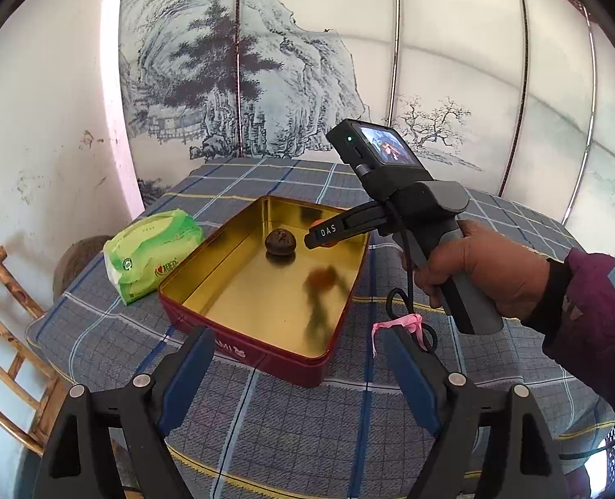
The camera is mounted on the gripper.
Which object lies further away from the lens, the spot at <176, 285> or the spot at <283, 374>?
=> The farther one is the spot at <176, 285>.
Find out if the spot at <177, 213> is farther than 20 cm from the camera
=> Yes
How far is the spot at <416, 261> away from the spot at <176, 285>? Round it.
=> The distance is about 24 cm.
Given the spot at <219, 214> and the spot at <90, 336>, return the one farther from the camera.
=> My answer is the spot at <219, 214>.
